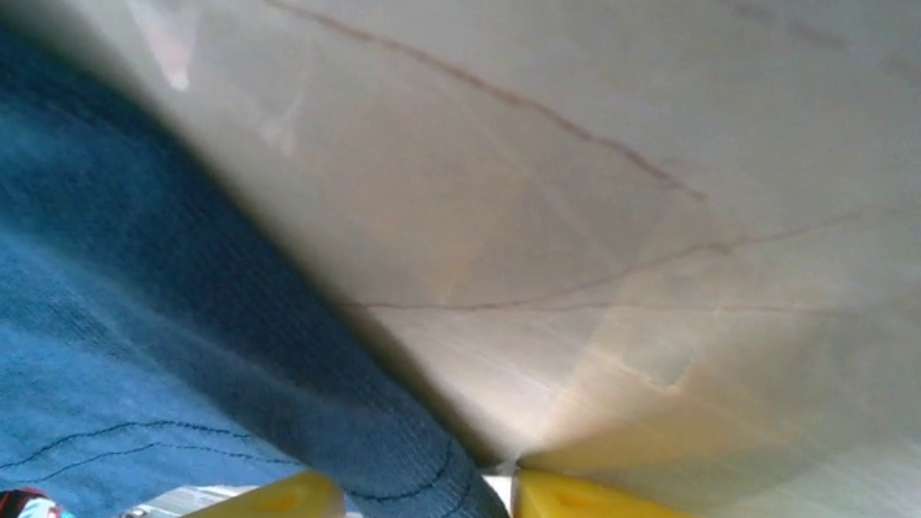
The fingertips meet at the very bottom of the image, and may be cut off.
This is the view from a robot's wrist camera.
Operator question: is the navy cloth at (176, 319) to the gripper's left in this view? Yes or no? yes
